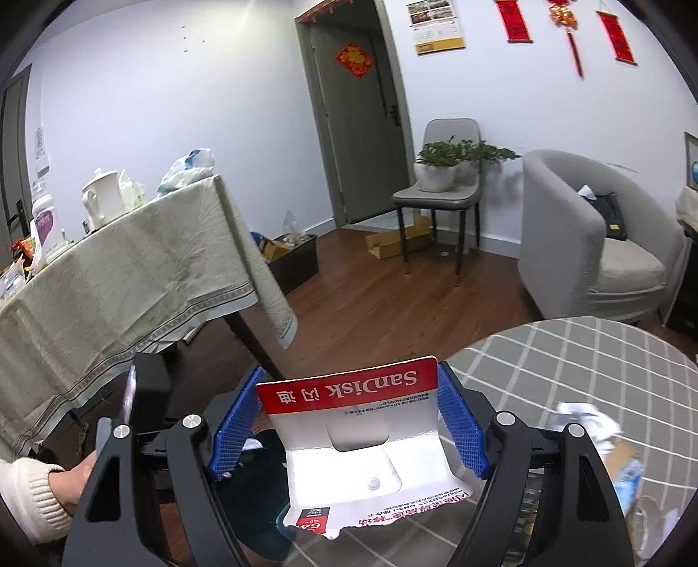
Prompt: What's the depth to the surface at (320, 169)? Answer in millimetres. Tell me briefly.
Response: In this image, the depth of the surface at (320, 169) is roughly 2106 millimetres.

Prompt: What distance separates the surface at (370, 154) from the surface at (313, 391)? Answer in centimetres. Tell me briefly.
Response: The surface at (370, 154) and the surface at (313, 391) sit about 254.7 centimetres from each other.

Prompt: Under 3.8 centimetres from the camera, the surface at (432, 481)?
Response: No.

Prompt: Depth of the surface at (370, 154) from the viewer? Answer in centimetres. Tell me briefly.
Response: The surface at (370, 154) sits 225.7 centimetres from the camera.

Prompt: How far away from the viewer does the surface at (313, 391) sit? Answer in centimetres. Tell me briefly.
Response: The surface at (313, 391) sits 10.2 centimetres from the camera.

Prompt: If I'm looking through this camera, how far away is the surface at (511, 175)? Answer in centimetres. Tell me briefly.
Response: The camera is separated from the surface at (511, 175) by 116.7 centimetres.

